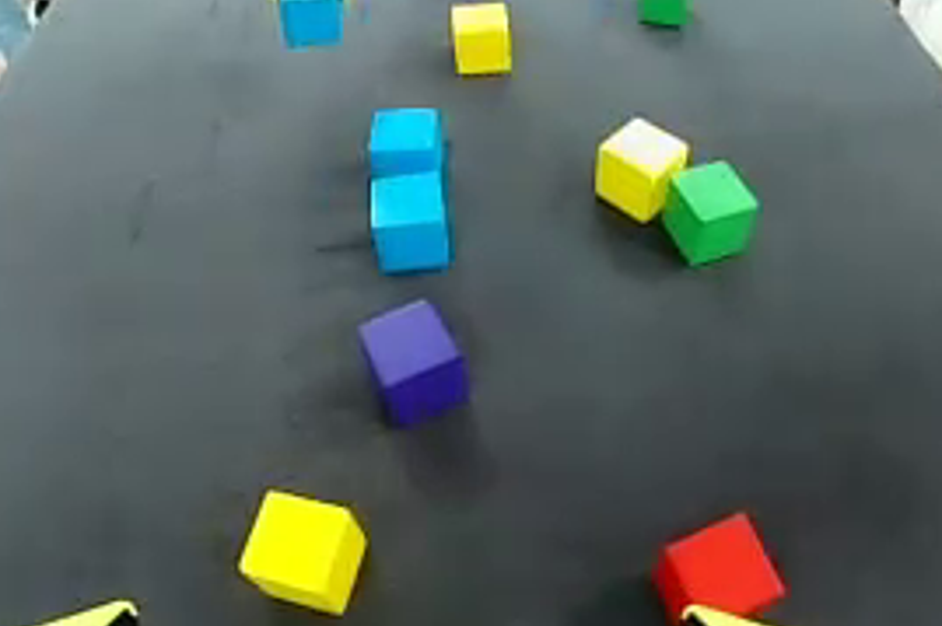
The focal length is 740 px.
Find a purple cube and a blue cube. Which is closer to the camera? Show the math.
Purple cube: at (414, 358), depth ≈ 26.5 cm
Blue cube: at (407, 201), depth ≈ 30.9 cm
Depths: 26.5 < 30.9
Closer: purple cube
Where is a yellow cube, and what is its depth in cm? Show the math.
Pixel: (306, 543)
Edge pixels: (288, 598), (320, 501)
Size in pixels = √((320 - 288)² + (598 - 501)²) = 102 px
Actual size ≈ 3.3 cm
Distance from the camera = focal length · actual size / size in pixels = 740 · 3.3 / 102 = 23.9 cm
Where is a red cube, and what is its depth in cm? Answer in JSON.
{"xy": [716, 568], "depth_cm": 20.8}
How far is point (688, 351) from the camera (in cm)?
28.4
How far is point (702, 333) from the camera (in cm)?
28.8
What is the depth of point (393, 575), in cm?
25.1
